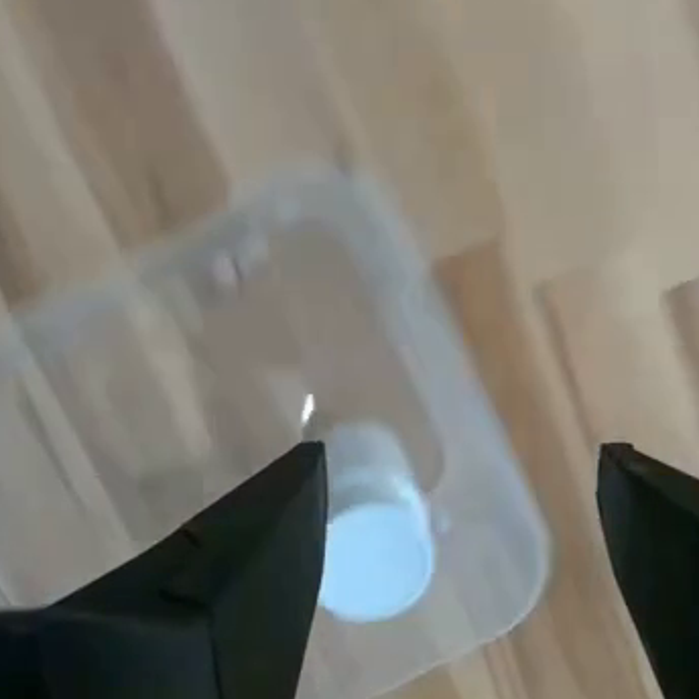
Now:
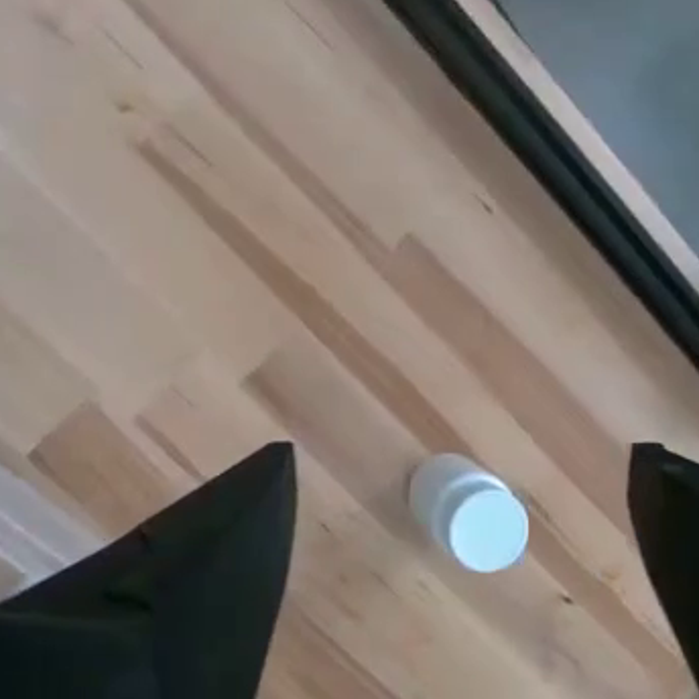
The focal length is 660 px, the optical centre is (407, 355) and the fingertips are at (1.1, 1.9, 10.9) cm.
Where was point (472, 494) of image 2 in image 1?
out of view
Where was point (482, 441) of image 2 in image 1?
out of view
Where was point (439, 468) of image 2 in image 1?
out of view
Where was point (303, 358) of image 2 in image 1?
out of view
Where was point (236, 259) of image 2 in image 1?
out of view
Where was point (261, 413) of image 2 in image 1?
[667, 340]
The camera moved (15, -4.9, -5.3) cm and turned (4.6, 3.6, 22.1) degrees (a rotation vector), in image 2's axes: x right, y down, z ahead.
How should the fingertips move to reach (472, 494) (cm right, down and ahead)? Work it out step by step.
Match in image 1: out of view, so can't triangulate
Depth ≈ 27.0 cm
Right of the camera = (x − centre x) × depth ÷ focal length = (472 − 407) × 27.0 ÷ 660 = 2.7 cm
Down from the camera = (y − centre y) × depth ÷ focal length = (494 − 355) × 27.0 ÷ 660 = 5.7 cm
Offset = (right, down, depth) − fingertips = (2.7, 5.7, 27.0) − (1.1, 1.9, 10.9) = (1.6, 3.8, 16.1) cm
Between the fingers? no
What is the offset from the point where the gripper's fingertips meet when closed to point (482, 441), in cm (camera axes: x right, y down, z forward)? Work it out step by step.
Match in image 1: out of view, so can't triangulate
Depth ≈ 34.3 cm
Right of the camera = (x − centre x) × depth ÷ focal length = (482 − 407) × 34.3 ÷ 660 = 3.9 cm
Down from the camera = (y − centre y) × depth ÷ focal length = (441 − 355) × 34.3 ÷ 660 = 4.5 cm
Offset = (right, down, depth) − fingertips = (3.9, 4.5, 34.3) − (1.1, 1.9, 10.9) = (2.8, 2.6, 23.4) cm
Between the fingers? no
